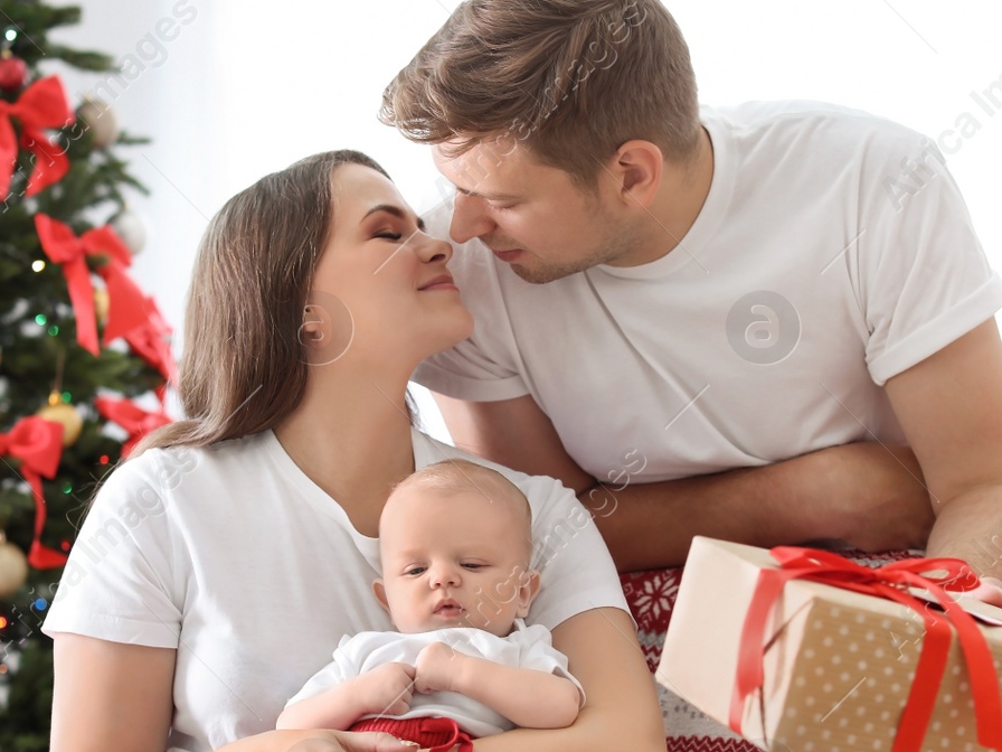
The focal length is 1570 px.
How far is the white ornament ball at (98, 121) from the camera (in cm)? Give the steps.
Edges: (84, 96), (113, 144)
True span ≈ 9.6 cm
Apparent span = √((113 - 84)² + (144 - 96)²) = 56 px
Depth = focal length · true span / apparent span = 1570 · 9.6 / 56 = 269.1 cm
